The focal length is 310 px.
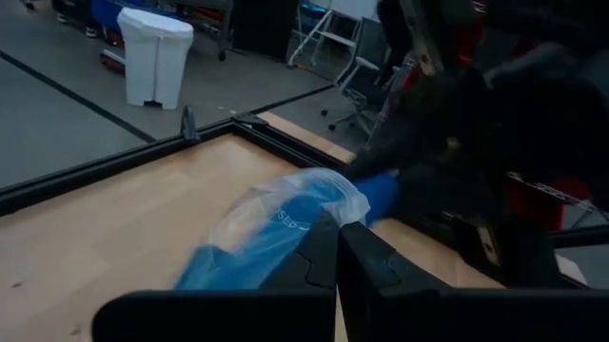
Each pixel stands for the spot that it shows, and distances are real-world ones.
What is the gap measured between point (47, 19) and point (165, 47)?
85.96 inches

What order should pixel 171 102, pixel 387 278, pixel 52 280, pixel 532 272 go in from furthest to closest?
1. pixel 171 102
2. pixel 52 280
3. pixel 532 272
4. pixel 387 278

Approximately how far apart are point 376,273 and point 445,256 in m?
0.49

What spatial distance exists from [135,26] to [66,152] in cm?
91.1

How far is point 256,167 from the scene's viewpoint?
0.54 meters

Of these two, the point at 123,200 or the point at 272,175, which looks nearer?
the point at 123,200

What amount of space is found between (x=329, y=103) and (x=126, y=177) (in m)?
3.39

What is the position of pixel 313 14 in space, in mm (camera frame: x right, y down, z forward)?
(108, -2465, 4747)

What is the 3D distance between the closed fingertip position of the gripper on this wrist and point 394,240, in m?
0.41

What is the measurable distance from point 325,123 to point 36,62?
2.39 metres

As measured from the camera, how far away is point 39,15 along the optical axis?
125.15 inches

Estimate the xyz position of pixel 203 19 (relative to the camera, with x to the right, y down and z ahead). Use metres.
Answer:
(-1.290, -1.927, 3.816)

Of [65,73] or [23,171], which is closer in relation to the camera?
[23,171]

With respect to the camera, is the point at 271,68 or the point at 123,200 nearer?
the point at 123,200

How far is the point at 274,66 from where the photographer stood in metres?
4.39

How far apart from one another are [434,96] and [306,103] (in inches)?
131.68

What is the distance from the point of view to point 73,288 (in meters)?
0.27

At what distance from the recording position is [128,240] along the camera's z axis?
1.096ft

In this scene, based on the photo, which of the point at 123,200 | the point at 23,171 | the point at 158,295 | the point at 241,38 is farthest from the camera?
the point at 241,38

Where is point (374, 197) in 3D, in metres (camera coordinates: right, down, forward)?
(0.033, 0.011, 0.150)

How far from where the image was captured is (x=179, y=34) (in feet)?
6.70

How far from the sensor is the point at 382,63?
290.7cm

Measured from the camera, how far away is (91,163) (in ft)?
1.29

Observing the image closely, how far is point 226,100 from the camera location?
9.285ft

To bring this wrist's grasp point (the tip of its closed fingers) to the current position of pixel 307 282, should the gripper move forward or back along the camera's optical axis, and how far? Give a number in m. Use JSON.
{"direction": "back", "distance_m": 0.050}

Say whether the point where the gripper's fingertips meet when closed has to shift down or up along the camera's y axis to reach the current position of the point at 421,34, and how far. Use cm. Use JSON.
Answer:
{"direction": "up", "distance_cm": 9.3}

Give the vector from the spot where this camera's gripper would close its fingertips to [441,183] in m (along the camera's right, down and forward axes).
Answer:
(0.060, -0.014, 0.050)
